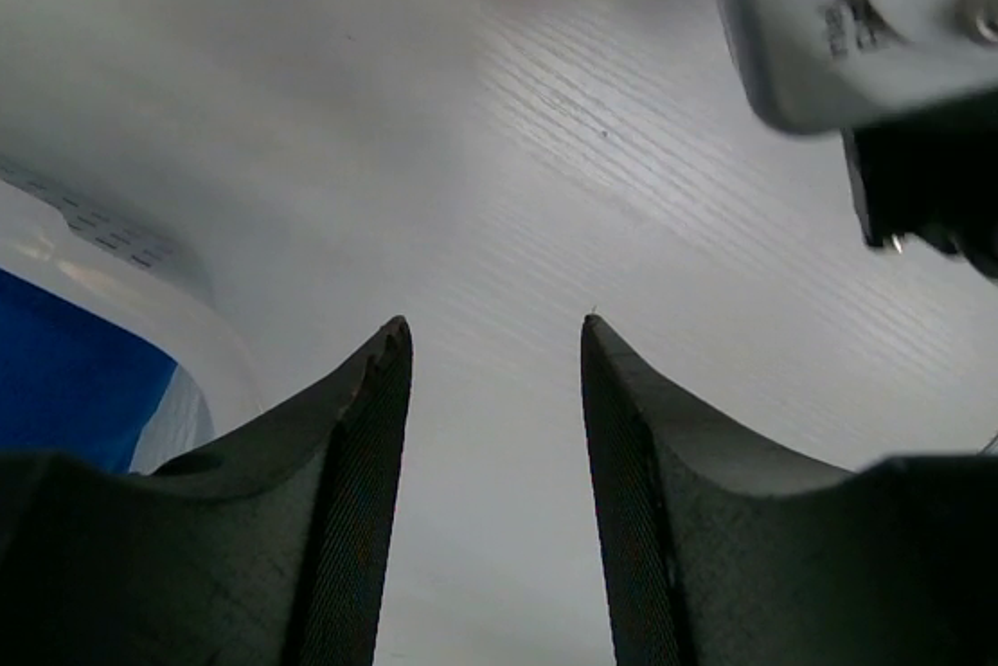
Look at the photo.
end effector tip to the royal blue towel at pixel x=9, y=369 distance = 0.163 m
